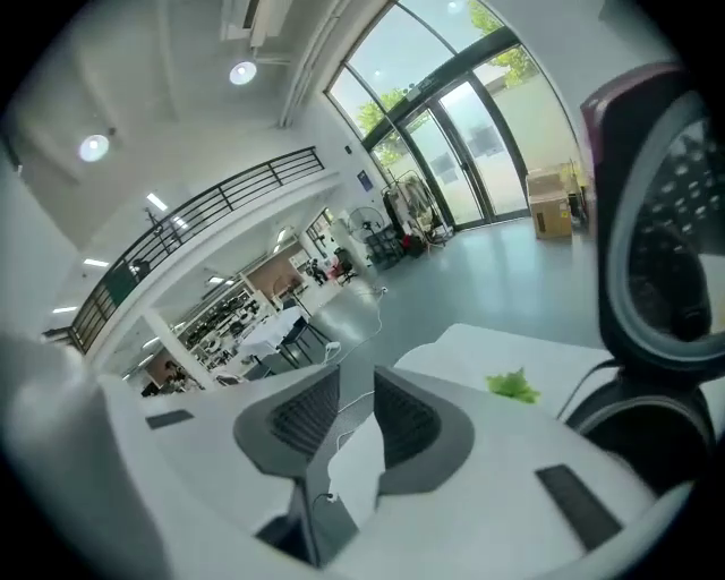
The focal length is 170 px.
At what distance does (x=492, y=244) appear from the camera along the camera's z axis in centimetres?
208.2

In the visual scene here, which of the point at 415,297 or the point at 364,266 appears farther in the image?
the point at 364,266

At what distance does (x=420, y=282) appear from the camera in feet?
7.854

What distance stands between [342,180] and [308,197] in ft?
3.328

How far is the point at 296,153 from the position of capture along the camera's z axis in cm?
351.9

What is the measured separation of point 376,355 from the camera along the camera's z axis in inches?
64.61

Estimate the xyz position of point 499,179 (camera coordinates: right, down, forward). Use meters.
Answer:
(2.182, -1.656, 1.996)

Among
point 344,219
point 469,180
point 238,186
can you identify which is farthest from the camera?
point 344,219

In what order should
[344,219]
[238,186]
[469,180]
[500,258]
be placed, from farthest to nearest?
[344,219], [238,186], [469,180], [500,258]

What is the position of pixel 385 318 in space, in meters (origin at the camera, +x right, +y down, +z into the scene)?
(0.320, 0.436, 2.123)

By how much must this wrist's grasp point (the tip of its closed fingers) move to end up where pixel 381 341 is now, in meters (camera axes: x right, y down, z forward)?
(0.232, 0.568, 1.687)

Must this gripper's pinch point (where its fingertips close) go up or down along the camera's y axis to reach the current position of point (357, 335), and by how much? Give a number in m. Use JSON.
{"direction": "down", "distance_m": 0.610}

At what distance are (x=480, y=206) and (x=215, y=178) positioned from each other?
543.9 cm

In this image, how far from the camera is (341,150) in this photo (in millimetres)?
3349

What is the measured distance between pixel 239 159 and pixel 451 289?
5012 millimetres

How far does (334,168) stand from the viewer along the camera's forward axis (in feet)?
12.568

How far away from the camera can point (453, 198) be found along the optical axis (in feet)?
9.084

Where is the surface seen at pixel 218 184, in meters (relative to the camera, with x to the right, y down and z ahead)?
(-3.048, -2.153, 2.702)

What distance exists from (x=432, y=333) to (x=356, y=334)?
3.363 ft

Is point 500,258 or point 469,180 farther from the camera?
point 469,180

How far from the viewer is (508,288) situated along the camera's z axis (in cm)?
132.3

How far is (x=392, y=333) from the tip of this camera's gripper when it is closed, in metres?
1.808

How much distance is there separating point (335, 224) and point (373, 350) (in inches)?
154.56

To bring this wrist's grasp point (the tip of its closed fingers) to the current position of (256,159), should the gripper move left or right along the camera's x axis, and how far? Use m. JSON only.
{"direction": "left", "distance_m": 2.453}

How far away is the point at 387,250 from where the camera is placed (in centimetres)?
392.3

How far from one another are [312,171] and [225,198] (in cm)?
217.1

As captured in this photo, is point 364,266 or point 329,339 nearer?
point 329,339
